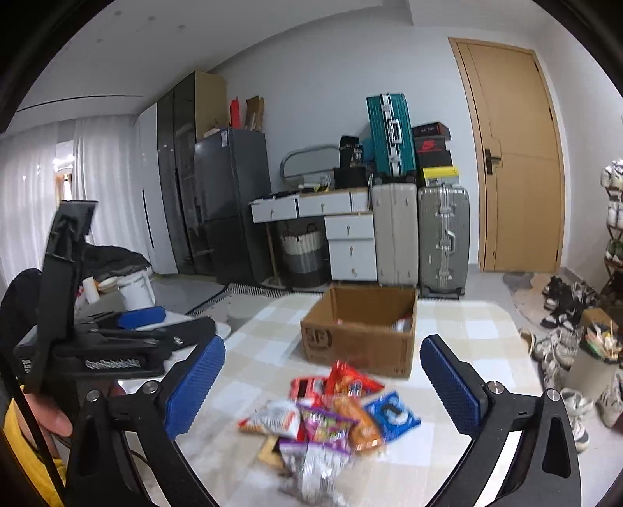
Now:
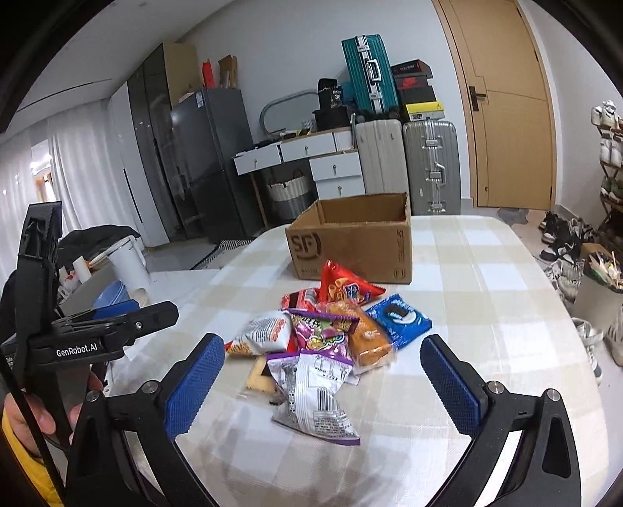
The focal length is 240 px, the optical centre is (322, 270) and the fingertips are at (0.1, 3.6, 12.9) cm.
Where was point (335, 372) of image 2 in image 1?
[335, 461]
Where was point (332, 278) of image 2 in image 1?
[339, 376]
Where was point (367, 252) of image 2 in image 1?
[373, 350]
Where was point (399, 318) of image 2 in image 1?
[393, 417]
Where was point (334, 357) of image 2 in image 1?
[336, 447]
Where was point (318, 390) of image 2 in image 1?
[321, 477]
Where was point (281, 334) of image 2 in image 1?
[292, 425]
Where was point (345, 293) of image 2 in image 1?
[350, 389]
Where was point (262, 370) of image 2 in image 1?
[272, 448]
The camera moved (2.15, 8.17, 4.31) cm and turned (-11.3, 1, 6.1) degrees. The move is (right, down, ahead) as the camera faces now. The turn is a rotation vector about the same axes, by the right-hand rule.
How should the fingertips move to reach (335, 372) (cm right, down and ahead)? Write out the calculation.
Same point in image 1: (335, 461)
Lens distortion: too large to triangulate
Depth ≈ 22.1 cm
Right of the camera ≈ 1.3 cm
Down from the camera ≈ 9.9 cm
Offset = (right, down, depth) − fingertips = (1.3, 9.9, 22.1) − (0.1, 3.6, 12.9) = (1.2, 6.3, 9.2) cm
Between the fingers? no
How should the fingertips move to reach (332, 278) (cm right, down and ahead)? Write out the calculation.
Same point in image 1: (339, 376)
Lens distortion: too large to triangulate
Depth ≈ 33.8 cm
Right of the camera = (x − centre x) × depth / focal length = (332 − 322) × 33.8 / 240 = 1.4 cm
Down from the camera = (y − centre y) × depth / focal length = (278 − 270) × 33.8 / 240 = 1.1 cm
Offset = (right, down, depth) − fingertips = (1.4, 1.1, 33.8) − (0.1, 3.6, 12.9) = (1.3, -2.5, 20.9) cm
Between the fingers? no
